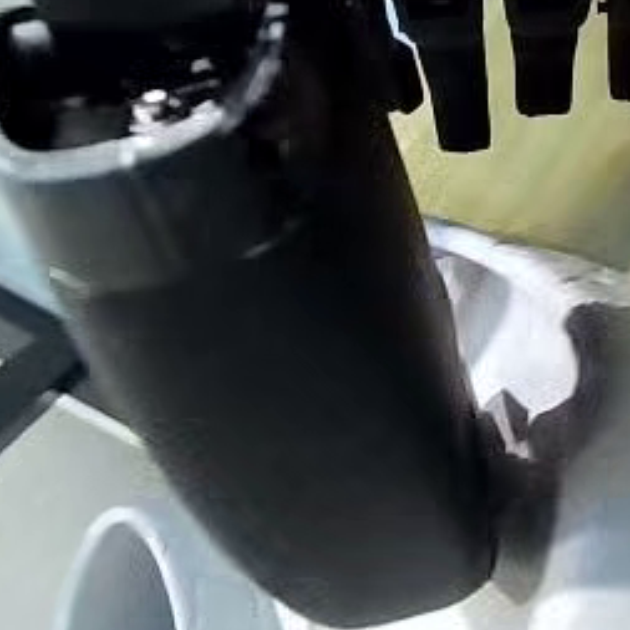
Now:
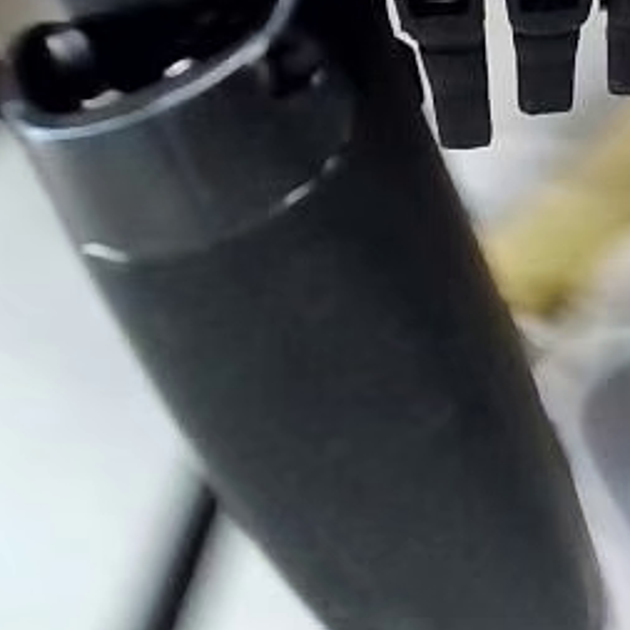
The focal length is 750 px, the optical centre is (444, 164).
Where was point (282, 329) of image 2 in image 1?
on the gripper
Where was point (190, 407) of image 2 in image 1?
on the gripper
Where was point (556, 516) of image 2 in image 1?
on the gripper
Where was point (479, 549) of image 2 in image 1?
on the gripper
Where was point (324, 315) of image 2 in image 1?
on the gripper
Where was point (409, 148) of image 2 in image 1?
on the gripper
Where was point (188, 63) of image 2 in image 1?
on the gripper
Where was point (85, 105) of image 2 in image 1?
on the gripper
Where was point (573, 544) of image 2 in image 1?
on the gripper
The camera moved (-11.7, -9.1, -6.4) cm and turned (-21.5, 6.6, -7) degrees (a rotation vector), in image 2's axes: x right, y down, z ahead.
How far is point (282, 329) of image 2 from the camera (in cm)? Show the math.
Match in image 1: it moves with the camera, so can't triangulate
Estimated depth ~ 6.1 cm
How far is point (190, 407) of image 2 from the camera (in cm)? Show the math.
Match in image 1: it moves with the camera, so can't triangulate
Estimated depth ~ 6.6 cm
